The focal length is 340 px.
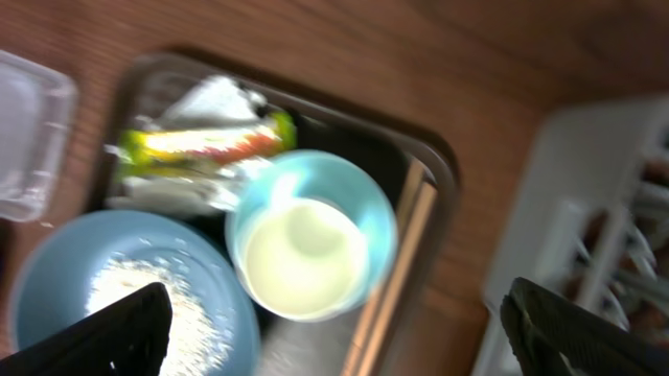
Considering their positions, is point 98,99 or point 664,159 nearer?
point 664,159

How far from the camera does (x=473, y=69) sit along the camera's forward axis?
280 mm

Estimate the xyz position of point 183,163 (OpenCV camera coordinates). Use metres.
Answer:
(-0.119, -0.018, 0.271)

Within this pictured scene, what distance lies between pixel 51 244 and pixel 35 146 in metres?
0.10

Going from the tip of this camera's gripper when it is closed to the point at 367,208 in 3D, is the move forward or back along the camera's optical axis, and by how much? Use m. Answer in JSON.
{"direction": "forward", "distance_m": 0.155}

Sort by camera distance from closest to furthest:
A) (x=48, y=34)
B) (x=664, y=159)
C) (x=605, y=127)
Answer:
(x=605, y=127), (x=664, y=159), (x=48, y=34)

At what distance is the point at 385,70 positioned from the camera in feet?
0.93

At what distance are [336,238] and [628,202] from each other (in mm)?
166

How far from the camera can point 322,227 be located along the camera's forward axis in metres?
0.21

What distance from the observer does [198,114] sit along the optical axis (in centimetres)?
28.6

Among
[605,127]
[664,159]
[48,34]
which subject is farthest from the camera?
[48,34]

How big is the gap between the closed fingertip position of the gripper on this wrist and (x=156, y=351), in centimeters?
4.7

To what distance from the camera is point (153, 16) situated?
0.959 ft

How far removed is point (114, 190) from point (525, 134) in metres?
0.36

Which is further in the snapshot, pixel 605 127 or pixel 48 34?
pixel 48 34

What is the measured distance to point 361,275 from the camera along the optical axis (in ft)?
0.68

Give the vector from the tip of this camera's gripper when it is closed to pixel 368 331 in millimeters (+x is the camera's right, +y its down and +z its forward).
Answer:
(33, 93, 202)

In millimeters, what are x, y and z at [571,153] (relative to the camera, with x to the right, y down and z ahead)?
(170, -24, 239)

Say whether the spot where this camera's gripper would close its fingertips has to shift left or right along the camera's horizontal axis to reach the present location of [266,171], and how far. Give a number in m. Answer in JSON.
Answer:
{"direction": "left", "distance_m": 0.047}

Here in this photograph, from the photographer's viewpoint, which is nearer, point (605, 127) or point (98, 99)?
point (605, 127)

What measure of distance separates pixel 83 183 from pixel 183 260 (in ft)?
0.38

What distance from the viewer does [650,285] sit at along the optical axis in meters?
0.28

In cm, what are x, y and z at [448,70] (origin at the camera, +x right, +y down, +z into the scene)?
(9.8, -9.6, 28.1)

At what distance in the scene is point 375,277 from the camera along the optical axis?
0.25 metres

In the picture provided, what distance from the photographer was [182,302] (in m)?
0.30

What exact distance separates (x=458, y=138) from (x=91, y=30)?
33.3cm

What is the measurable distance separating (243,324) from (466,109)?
0.27 metres
